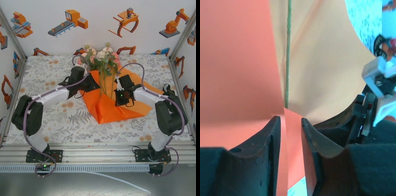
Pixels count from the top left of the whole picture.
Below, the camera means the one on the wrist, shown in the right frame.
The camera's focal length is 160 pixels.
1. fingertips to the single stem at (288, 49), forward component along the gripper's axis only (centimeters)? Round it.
17 cm
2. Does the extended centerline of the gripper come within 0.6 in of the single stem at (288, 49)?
no
